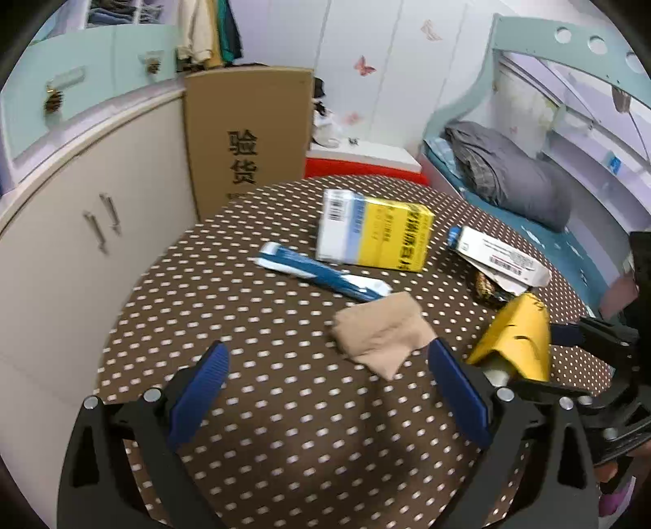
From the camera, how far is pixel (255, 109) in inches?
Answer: 27 in
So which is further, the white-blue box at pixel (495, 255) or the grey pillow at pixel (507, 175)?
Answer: The grey pillow
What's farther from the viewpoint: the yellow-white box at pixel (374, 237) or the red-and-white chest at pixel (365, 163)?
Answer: The red-and-white chest
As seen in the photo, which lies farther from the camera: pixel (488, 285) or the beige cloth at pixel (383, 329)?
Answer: Pixel (488, 285)
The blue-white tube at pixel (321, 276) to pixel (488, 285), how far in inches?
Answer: 6 in
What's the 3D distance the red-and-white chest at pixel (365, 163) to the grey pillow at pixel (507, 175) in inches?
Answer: 30 in
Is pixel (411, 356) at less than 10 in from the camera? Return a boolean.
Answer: True
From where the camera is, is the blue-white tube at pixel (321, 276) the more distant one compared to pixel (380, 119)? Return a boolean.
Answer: False
